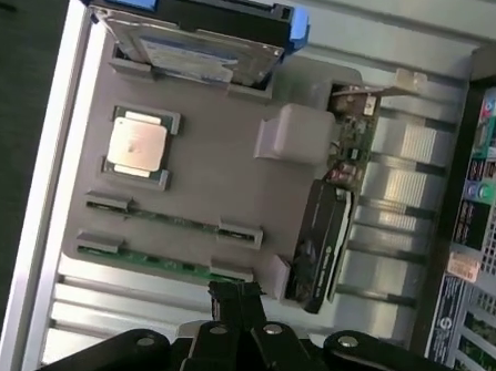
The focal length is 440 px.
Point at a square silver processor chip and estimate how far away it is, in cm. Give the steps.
Pixel: (135, 152)
Edge pixels: (110, 141), (163, 153)
Size in the image = √((163 - 110)² + (153 - 141)²) = 54 px
Real size ≈ 4.4 cm
Distance from the camera = focal length · real size / size in the image = 440 · 4.4 / 54 = 35.9 cm
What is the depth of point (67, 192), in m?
0.374
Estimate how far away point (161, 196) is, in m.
0.366
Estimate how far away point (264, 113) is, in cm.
36.8
